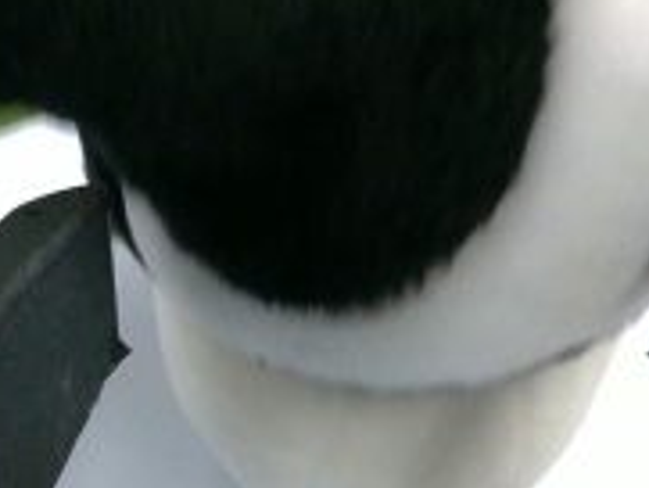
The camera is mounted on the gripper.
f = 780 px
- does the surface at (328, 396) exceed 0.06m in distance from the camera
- yep
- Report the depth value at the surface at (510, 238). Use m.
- about 0.089m
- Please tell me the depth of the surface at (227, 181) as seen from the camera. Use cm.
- about 8.0cm
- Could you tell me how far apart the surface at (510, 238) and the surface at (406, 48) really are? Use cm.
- about 2.5cm
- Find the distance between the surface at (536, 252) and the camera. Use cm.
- about 9.1cm
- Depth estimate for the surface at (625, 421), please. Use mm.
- about 251mm
